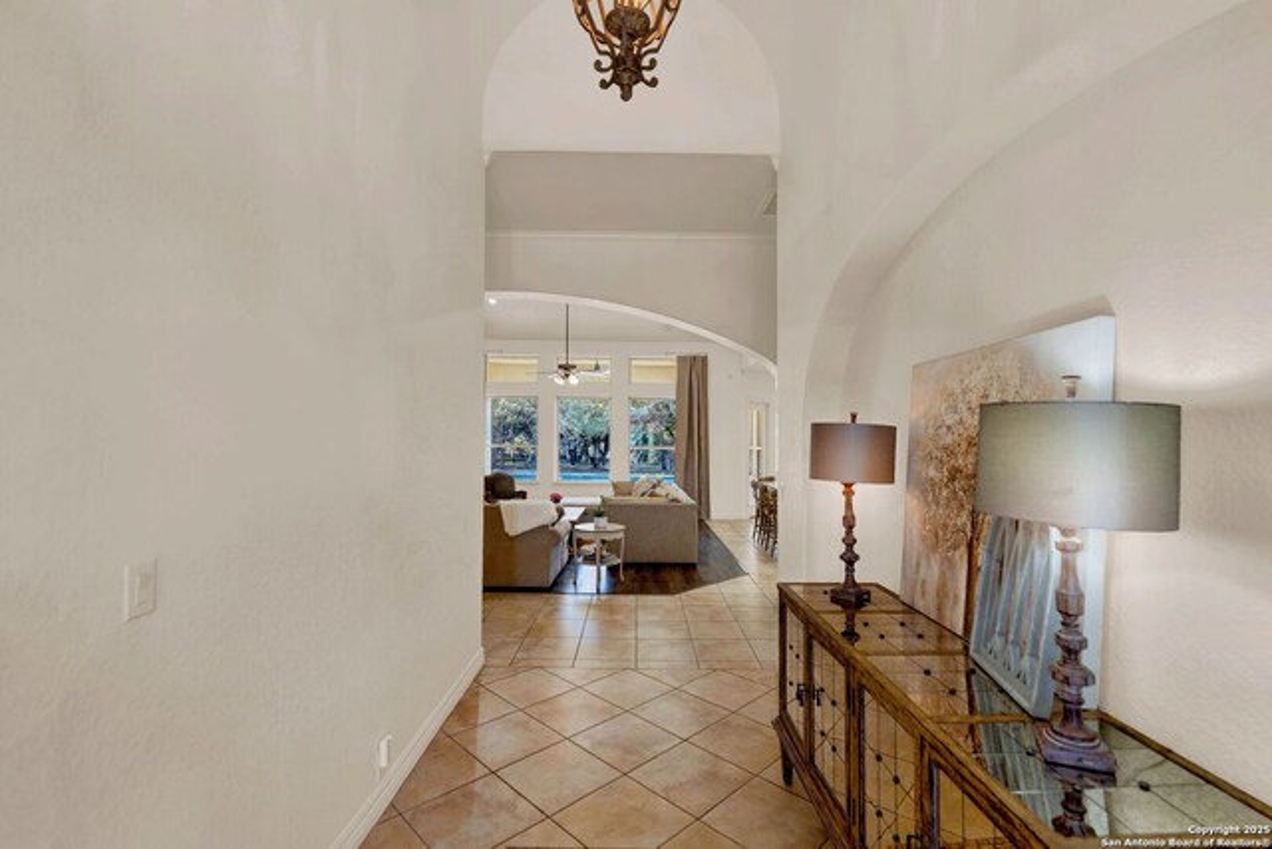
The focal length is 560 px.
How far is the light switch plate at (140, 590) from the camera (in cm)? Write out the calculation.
Edge pixels: (139, 563), (139, 618)
Actual size ~ 11.6 cm
Size in the image = 618 - 563 = 55 px
Depth = focal length * actual size / size in the image = 560 * 11.6 / 55 = 118.1 cm
